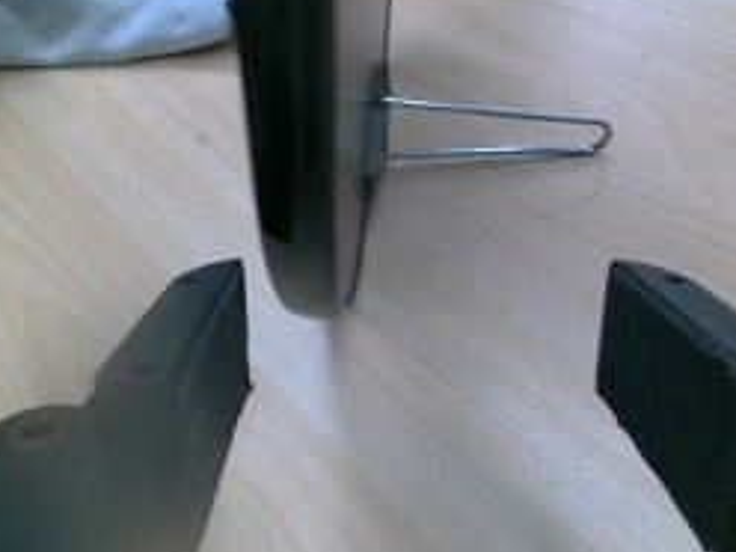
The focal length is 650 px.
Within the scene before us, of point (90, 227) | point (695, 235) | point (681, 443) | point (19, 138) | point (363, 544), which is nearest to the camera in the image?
point (681, 443)

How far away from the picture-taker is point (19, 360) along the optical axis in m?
0.190

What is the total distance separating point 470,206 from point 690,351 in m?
0.123

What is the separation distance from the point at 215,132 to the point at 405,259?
0.316ft

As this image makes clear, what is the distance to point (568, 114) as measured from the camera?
0.214 metres

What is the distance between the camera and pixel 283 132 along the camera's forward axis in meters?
0.090

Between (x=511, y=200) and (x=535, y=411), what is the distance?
0.069 m

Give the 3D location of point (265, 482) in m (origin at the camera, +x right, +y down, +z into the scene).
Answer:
(-0.025, 0.050, 0.156)

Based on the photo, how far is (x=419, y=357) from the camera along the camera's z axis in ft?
0.558

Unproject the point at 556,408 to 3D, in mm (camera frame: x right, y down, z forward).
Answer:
(46, 32, 157)

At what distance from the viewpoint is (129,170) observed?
233mm

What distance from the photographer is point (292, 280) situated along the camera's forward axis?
94 millimetres

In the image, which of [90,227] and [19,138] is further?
[19,138]

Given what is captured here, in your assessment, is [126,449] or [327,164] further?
[327,164]

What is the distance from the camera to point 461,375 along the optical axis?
165 millimetres

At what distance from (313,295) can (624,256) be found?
4.47 inches

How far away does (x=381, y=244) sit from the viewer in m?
0.194

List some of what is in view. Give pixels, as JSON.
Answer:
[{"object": "wire stand", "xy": [497, 129]}]
